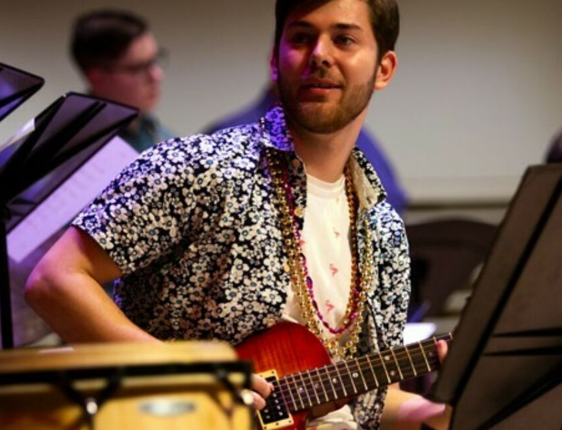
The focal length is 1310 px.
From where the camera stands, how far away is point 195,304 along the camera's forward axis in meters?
3.10

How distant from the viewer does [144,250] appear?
3.02 meters

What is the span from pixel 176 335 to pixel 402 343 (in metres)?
0.61

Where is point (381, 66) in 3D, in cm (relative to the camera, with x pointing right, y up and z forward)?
(26, 39, 341)

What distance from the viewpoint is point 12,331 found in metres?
3.81

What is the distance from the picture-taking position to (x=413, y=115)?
669 centimetres

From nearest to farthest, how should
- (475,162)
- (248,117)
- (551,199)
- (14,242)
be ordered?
(551,199), (14,242), (248,117), (475,162)

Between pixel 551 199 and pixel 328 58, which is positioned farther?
pixel 328 58

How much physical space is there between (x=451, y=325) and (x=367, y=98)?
2.57 meters

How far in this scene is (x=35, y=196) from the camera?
3689 millimetres

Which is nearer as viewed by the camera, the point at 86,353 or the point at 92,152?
the point at 86,353

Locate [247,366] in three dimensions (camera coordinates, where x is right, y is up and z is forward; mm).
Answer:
(-56, -253, 2182)

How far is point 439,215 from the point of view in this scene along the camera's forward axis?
6533 millimetres

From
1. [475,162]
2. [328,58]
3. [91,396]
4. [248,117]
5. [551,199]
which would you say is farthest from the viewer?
[475,162]

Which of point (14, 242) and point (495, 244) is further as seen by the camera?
point (14, 242)

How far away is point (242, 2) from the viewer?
6503 mm

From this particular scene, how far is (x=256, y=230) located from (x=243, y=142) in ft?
0.77

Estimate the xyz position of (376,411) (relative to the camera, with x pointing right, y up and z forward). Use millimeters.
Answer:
(238, -491, 3247)

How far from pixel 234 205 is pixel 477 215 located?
3.60m

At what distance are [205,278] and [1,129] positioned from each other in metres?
2.89

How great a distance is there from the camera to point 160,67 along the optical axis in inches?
222

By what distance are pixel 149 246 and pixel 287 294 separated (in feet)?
1.15

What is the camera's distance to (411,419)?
3.21 m
